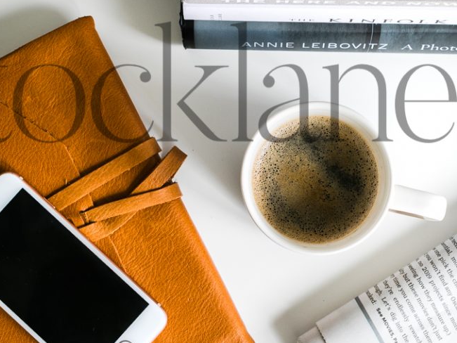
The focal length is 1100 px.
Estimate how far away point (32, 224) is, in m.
0.648
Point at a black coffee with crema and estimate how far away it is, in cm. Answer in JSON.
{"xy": [316, 180], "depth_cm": 66.6}
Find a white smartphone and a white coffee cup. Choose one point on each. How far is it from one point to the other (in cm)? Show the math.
White smartphone: pixel (53, 281), depth ≈ 64.7 cm
White coffee cup: pixel (383, 192), depth ≈ 62.2 cm
Gap across the image ≈ 19.8 cm
Depth gap = 64.7 - 62.2 = 2.5 cm
Total distance = √(gap across the image² + depth gap²) = √(19.8² + 2.5²) = 20.0 cm
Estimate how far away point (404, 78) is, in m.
0.676
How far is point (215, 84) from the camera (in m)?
0.681
